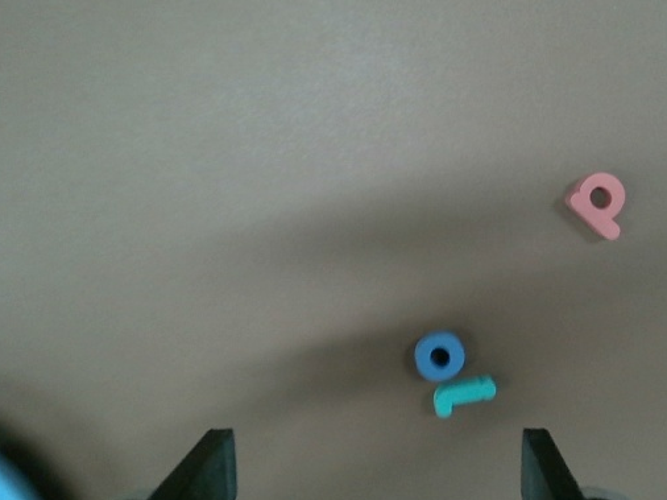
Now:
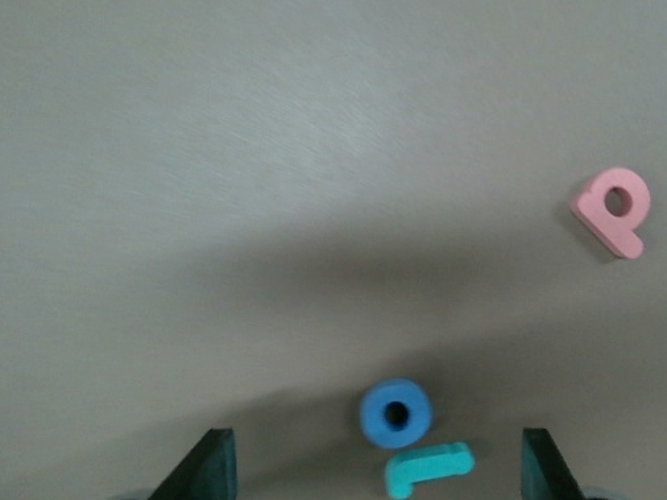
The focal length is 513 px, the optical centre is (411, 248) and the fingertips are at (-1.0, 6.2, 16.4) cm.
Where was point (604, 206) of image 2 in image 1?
[590, 201]
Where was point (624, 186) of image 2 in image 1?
[605, 186]
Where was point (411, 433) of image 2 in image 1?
[452, 369]
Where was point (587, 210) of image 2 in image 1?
[577, 205]
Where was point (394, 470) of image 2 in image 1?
[439, 397]
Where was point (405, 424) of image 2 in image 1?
[446, 363]
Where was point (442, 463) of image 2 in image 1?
[474, 391]
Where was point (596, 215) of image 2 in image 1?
[584, 208]
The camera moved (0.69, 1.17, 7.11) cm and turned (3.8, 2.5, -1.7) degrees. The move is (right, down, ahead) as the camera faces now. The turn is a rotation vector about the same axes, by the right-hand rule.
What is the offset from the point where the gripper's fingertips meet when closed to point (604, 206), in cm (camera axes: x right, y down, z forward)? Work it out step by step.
In image 1: (590, 201)
Lens distortion: small
Without the rotation = (590, 201) rotated by (-3.8, -2.5, 1.7) degrees = (565, 240)
Parallax in x = 565 − 604 = -39 px
Pixels from centre = 565 − 411 = 154 px
Depth = (focal length × move right − pixels from centre × move ahead) ÷ parallax = (513 × 0.69 − 154 × 7.11) ÷ (-39) = (353.97 − 1094.94) ÷ (-39) = -740.97 ÷ (-39) = 19.0 cm
Right of the camera = (x − centre x) × depth ÷ focal length = (604 − 411) × 19.0 ÷ 513 = 7.1 cm
Down from the camera = (y − centre y) × depth ÷ focal length = (206 − 248) × 19.0 ÷ 513 = -1.6 cm
From the fingertips = (right, down, depth) − fingertips = (7.1, -1.6, 19.0) − (-1.0, 6.2, 16.4) = (8.1, -7.8, 2.6) cm
Between the fingers? no
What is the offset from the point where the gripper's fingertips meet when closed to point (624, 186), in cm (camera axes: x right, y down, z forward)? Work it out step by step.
In image 1: (605, 186)
Lens distortion: small
Without the rotation = (605, 186) rotated by (-3.8, -2.5, 1.7) degrees = (580, 226)
Parallax in x = 580 − 624 = -44 px
Pixels from centre = 580 − 411 = 169 px
Depth = (focal length × move right − pixels from centre × move ahead) ÷ parallax = (513 × 0.69 − 169 × 7.11) ÷ (-44) = (353.97 − 1201.59) ÷ (-44) = -847.62 ÷ (-44) = 19.3 cm
Right of the camera = (x − centre x) × depth ÷ focal length = (624 − 411) × 19.3 ÷ 513 = 8.0 cm
Down from the camera = (y − centre y) × depth ÷ focal length = (186 − 248) × 19.3 ÷ 513 = -2.3 cm
From the fingertips = (right, down, depth) − fingertips = (8.0, -2.3, 19.3) − (-1.0, 6.2, 16.4) = (9.0, -8.5, 2.9) cm
Between the fingers? no
